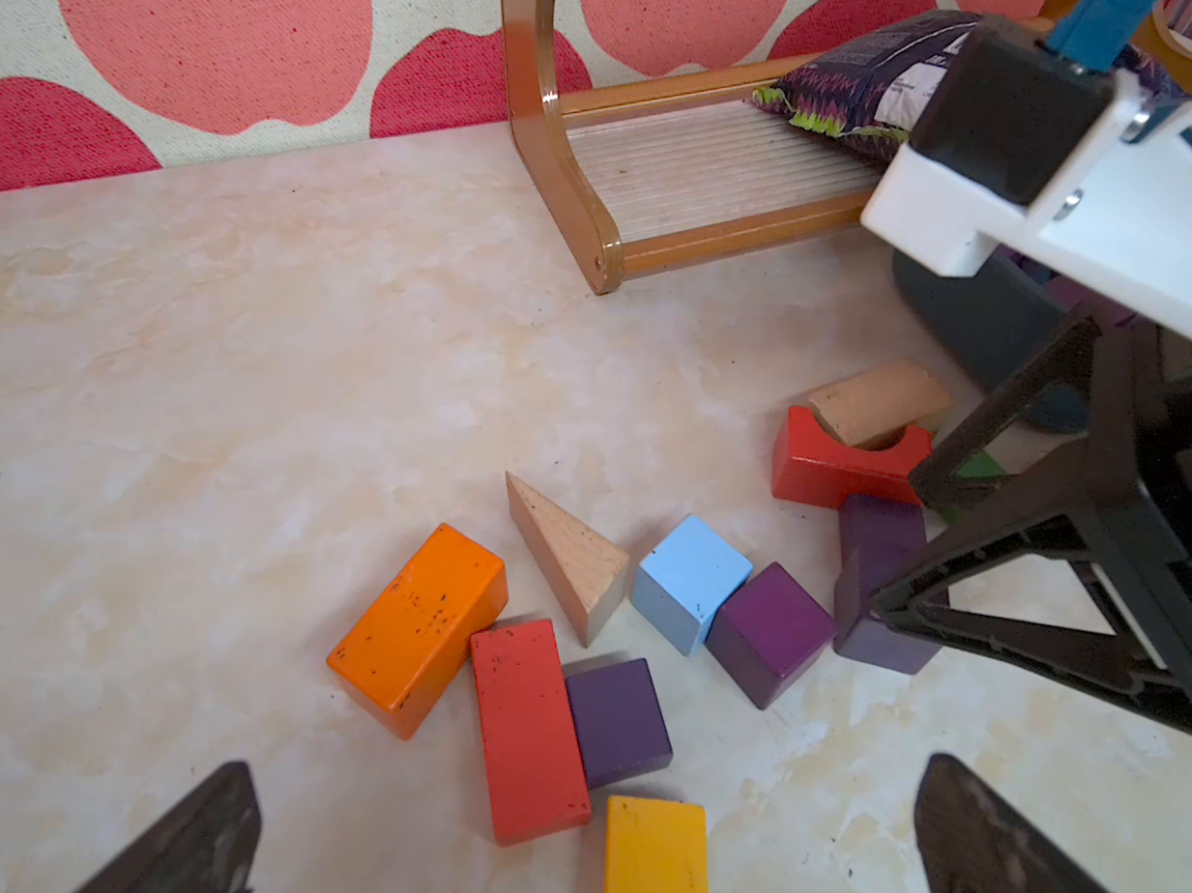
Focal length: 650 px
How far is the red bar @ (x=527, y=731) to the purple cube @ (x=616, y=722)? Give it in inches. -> 1.1 inches
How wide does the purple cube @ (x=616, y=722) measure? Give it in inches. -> 1.1 inches
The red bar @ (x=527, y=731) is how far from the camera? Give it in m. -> 0.208 meters
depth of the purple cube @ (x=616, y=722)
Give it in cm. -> 21.1 centimeters
